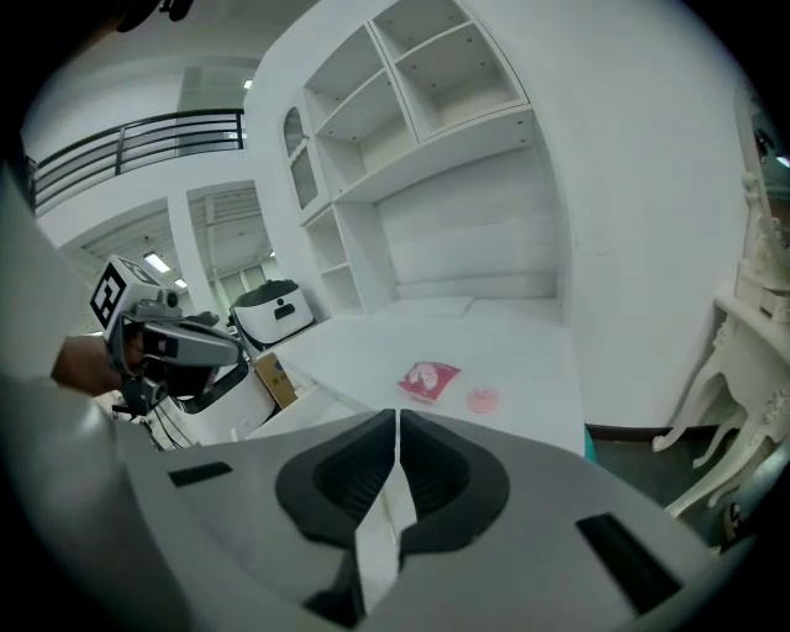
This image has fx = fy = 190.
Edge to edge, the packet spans 7.0 centimetres.
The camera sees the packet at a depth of 30.4 centimetres.
